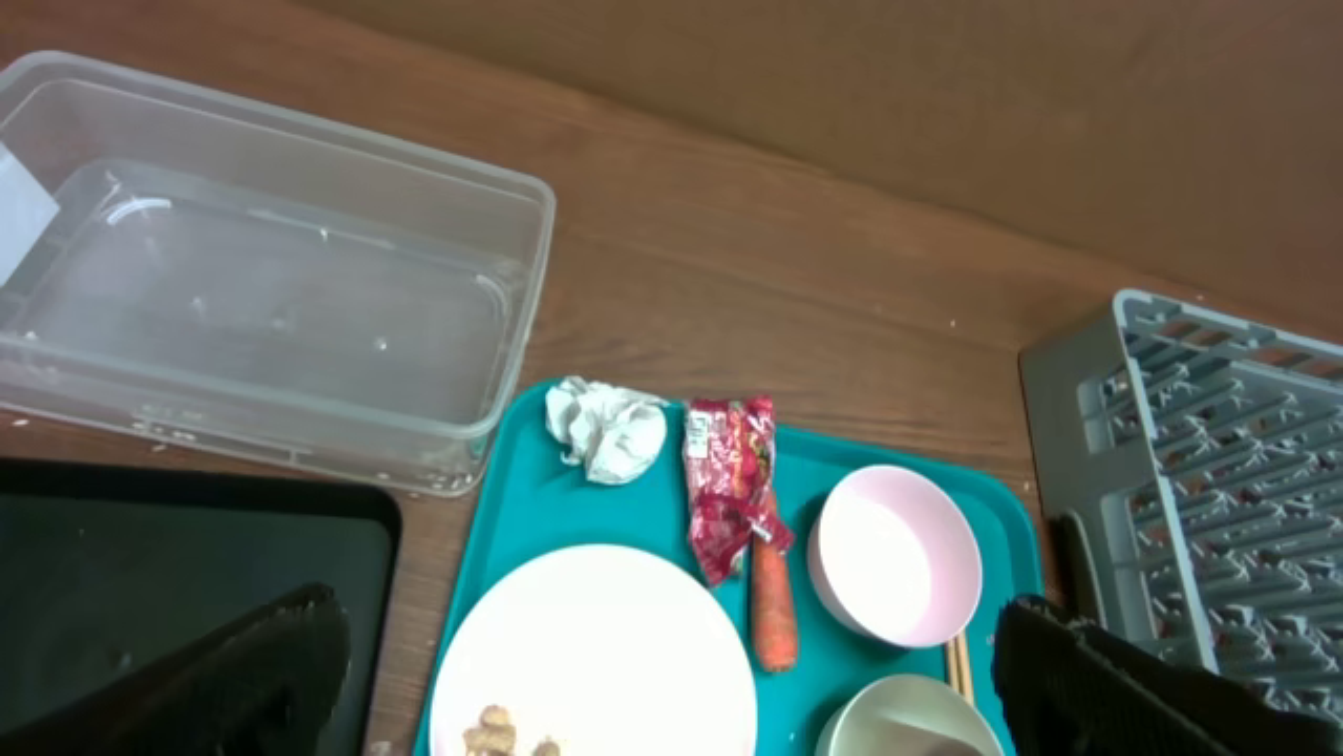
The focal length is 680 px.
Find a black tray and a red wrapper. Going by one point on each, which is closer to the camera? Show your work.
Black tray: pixel (147, 553), depth ≈ 38.3 cm
Red wrapper: pixel (729, 427), depth ≈ 47.7 cm
Compare the depths: 38.3 < 47.7
Closer to the camera: black tray
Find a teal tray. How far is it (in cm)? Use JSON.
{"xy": [542, 511], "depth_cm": 44.8}
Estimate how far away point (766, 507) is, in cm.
46.5
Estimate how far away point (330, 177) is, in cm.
45.6
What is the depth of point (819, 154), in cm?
66.5
